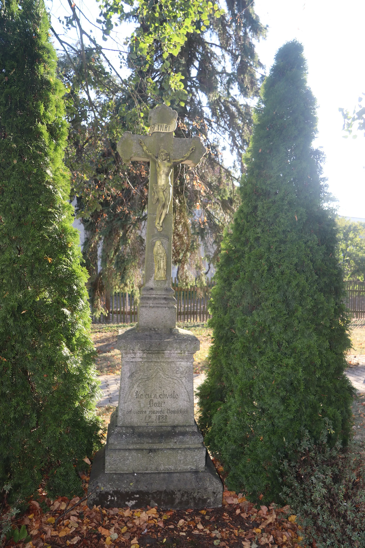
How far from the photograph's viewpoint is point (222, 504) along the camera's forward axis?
3.24 m

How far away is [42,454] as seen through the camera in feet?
10.2

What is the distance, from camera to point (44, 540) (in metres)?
2.68

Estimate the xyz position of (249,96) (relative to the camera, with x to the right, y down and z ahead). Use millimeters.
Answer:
(1834, -4889, 9953)

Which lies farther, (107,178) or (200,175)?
(200,175)

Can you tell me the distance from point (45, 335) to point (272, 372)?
6.62 feet

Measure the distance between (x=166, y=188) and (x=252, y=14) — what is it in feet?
27.0

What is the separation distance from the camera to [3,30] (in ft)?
10.7

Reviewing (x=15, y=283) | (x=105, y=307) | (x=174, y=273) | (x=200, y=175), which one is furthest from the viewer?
(x=174, y=273)

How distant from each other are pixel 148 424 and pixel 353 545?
1.81m

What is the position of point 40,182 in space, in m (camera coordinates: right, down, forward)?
(-1.27, -0.82, 3.23)

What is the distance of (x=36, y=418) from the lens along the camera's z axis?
3105mm

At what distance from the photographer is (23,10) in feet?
10.8

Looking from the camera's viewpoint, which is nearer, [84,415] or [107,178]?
[84,415]

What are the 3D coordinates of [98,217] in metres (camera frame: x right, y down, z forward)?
(-2.52, -1.70, 10.81)

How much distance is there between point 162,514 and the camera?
3.09 meters

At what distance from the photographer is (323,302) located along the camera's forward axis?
3.23 m

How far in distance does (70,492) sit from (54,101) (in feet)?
11.6

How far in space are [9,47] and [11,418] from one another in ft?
10.7

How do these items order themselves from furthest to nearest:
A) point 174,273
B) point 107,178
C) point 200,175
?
1. point 174,273
2. point 200,175
3. point 107,178

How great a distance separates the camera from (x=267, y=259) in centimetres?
336

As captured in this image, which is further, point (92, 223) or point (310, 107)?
point (92, 223)

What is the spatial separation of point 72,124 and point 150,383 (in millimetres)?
4613
